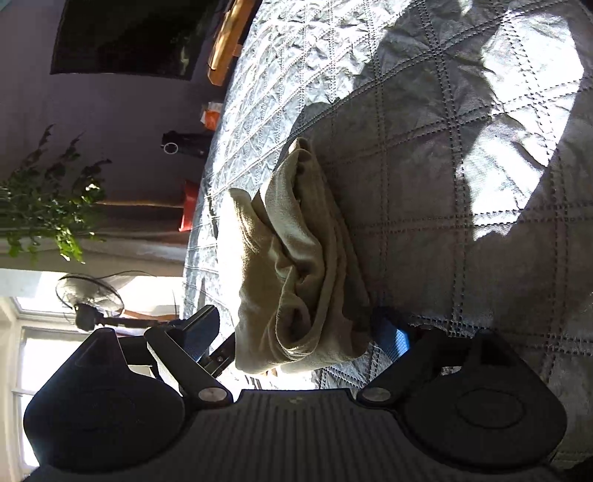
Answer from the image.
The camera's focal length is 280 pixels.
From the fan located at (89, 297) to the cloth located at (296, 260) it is 145.3 cm.
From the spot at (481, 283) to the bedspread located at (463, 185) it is 4.3 cm.
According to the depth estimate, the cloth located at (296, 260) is 16.0 cm from the camera.
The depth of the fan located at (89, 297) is 112.1 cm.
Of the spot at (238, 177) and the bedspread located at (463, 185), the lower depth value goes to the bedspread located at (463, 185).
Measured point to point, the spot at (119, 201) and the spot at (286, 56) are 111.7 cm apart.
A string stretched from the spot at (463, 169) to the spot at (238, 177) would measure 33.1 cm.
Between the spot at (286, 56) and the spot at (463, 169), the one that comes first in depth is the spot at (463, 169).
